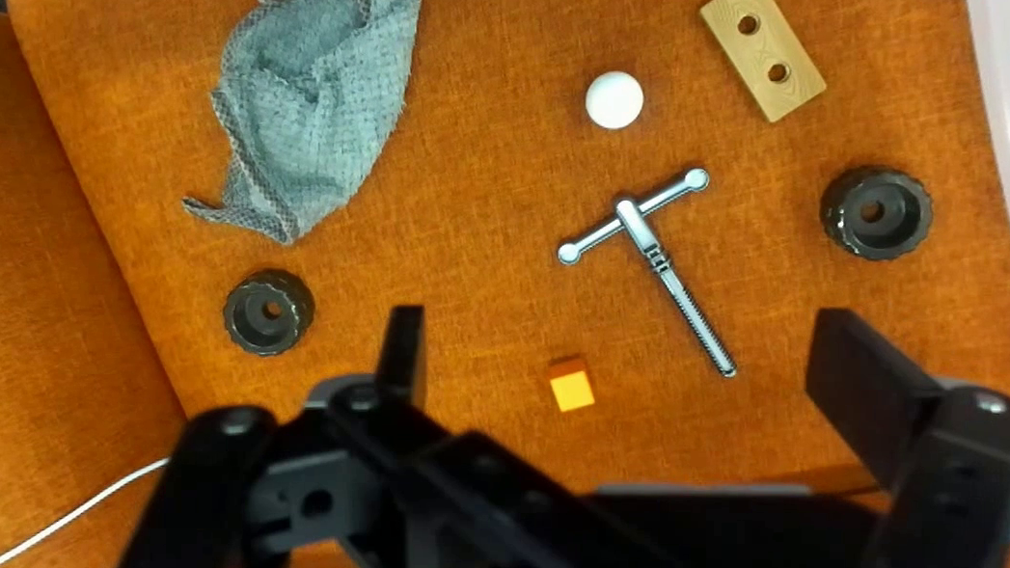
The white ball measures 3.7 centimetres across.
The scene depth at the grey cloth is 46.5 centimetres.
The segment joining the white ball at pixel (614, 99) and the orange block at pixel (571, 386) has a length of 19.9 centimetres.
